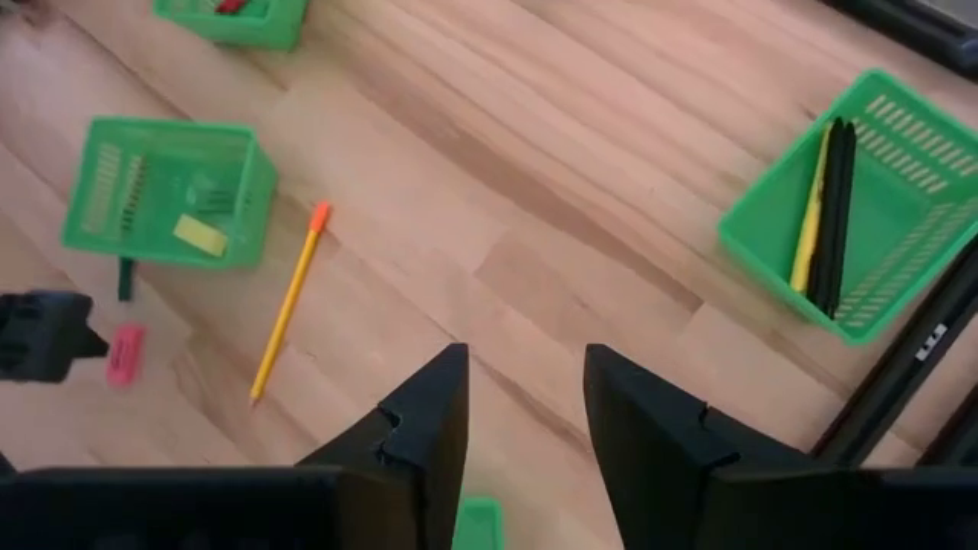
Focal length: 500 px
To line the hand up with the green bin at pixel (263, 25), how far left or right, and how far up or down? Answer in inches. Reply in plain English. The planar move that aligns the end effector with the green bin at pixel (263, 25) is 7.5 inches to the left and 4.3 inches up.
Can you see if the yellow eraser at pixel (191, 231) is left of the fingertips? Yes.
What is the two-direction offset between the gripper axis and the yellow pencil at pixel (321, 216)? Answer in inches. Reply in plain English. To line the gripper up with the yellow pencil at pixel (321, 216) in its own frame, it should move 5.8 inches to the left and 1.7 inches down.
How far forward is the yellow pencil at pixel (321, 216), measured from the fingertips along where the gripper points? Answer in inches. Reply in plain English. Only counting the approach direction, the yellow pencil at pixel (321, 216) is forward of the fingertip plane by 12.4 inches.
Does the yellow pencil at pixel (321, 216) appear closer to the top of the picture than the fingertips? Yes.
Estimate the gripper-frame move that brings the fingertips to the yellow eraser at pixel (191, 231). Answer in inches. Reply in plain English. In the gripper's own frame, the offset from the fingertips to the yellow eraser at pixel (191, 231) is 10.5 inches to the left, 2.3 inches down and 12.7 inches forward.
